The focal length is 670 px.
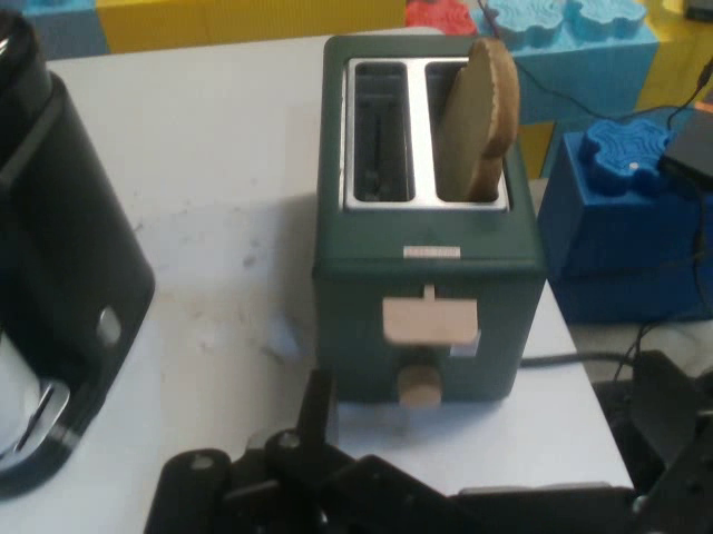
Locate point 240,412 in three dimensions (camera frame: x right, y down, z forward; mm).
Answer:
(-82, 102, 470)

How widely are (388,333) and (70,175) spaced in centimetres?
21.6

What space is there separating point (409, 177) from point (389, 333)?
108mm

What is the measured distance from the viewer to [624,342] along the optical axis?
1131mm

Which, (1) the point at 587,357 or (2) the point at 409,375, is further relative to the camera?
(1) the point at 587,357

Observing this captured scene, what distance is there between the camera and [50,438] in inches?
17.15

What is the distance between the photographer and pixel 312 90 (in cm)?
69.4

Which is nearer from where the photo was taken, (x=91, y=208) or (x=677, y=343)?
(x=91, y=208)

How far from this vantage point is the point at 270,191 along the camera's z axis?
604mm

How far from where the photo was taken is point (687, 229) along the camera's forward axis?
96.8 cm

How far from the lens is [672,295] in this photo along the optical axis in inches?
42.66

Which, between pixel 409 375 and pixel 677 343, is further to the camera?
pixel 677 343

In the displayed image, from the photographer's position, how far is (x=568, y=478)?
1.454ft

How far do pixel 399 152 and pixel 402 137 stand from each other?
0.02m

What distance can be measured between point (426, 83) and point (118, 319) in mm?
273

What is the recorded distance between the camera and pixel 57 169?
0.40 meters

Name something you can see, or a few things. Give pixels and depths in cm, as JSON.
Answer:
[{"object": "flat cream lever", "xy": [429, 319], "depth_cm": 35.6}, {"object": "small round knob", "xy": [420, 388], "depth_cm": 41.6}]

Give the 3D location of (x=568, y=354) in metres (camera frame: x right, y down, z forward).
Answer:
(0.156, 0.065, 0.501)
